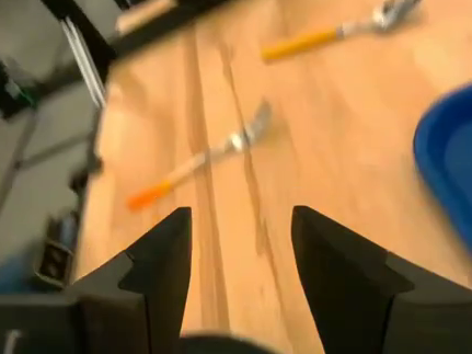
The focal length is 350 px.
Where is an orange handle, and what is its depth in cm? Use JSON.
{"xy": [140, 201], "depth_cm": 41.4}
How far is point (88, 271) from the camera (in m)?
0.389
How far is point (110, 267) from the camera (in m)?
0.066
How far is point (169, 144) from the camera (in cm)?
45.7
